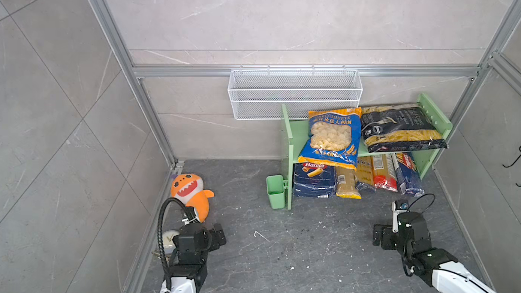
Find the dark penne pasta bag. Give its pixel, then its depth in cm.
(388, 127), 85.7 cm
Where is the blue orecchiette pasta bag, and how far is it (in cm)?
(333, 138), 82.5 cm
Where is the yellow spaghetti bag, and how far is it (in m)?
(346, 177), 0.961 m
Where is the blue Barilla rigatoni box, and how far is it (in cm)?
(309, 179), 92.0 cm
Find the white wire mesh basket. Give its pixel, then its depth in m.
(268, 89), 0.935 m
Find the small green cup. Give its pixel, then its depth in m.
(277, 185), 1.032 m
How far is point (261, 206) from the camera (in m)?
1.068
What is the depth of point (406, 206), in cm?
74.2
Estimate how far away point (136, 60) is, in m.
0.923
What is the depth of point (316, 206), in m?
1.067
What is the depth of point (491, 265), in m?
0.929
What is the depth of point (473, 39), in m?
0.878
